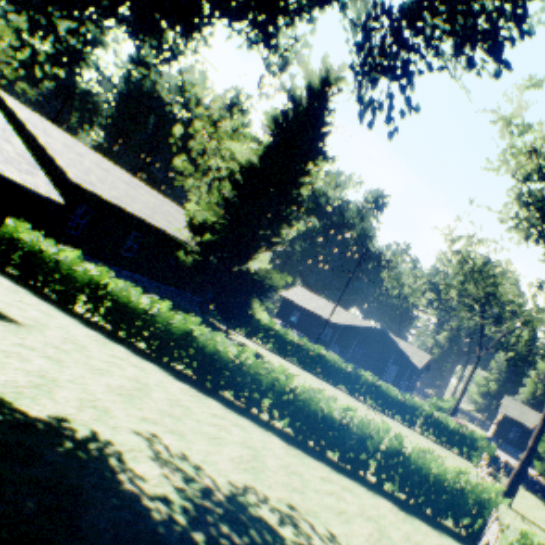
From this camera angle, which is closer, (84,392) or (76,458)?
(76,458)

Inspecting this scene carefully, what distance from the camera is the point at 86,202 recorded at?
34.8 metres

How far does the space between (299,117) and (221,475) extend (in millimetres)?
31874

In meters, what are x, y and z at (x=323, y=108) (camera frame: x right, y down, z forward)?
(3.81, -11.03, 42.38)

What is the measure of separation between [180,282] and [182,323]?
1922cm

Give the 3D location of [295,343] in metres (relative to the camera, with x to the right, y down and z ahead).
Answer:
(2.06, 5.93, 48.00)

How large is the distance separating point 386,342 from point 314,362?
996 inches

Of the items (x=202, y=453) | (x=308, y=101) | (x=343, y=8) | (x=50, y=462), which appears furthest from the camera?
(x=308, y=101)

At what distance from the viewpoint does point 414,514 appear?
18177 millimetres

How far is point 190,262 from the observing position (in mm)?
40719

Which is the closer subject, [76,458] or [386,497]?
[76,458]

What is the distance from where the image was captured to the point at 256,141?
4258 centimetres

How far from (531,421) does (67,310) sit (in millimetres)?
64097

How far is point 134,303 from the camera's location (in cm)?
2501

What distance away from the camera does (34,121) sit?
34.9 m

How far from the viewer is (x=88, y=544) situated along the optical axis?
329 inches

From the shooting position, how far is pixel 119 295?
24276 mm

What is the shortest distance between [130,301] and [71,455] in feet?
43.5

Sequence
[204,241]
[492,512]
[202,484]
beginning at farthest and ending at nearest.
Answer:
[204,241], [492,512], [202,484]

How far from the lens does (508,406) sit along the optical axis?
7281 cm

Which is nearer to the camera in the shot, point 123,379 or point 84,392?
point 84,392

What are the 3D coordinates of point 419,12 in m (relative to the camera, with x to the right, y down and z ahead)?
(3.71, -6.32, 14.97)

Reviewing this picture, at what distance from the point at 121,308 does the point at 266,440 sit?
8473mm
